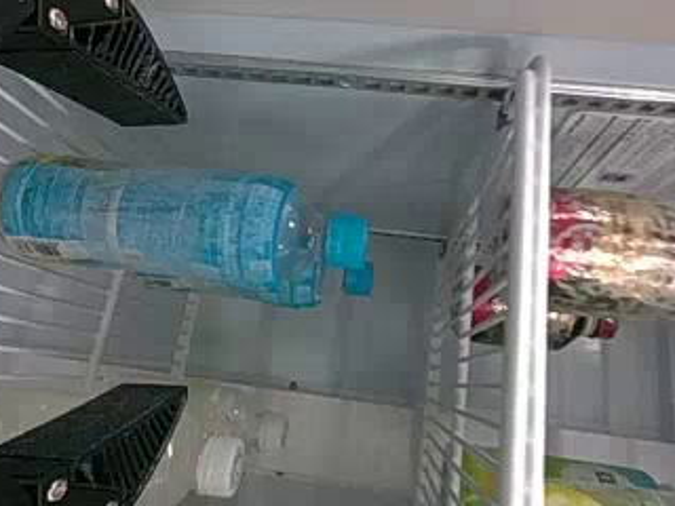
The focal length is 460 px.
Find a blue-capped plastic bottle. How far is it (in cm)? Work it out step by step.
Pixel: (218, 228)
Edge pixels: (176, 277), (186, 169)
Apparent size = √((186 − 176)² + (277 − 169)²) = 108 px
True size ≈ 6.0 cm
Distance = focal length × true size ÷ apparent size = 460 × 6.0 ÷ 108 = 25.6 cm
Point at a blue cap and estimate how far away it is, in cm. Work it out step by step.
Pixel: (349, 226)
Edge pixels: (344, 265), (350, 213)
Apparent size = √((350 − 344)² + (265 − 213)²) = 52 px
True size ≈ 2.9 cm
Distance = focal length × true size ÷ apparent size = 460 × 2.9 ÷ 52 = 25.7 cm
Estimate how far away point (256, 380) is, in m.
0.534
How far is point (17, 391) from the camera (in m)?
0.255
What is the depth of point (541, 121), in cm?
20.2
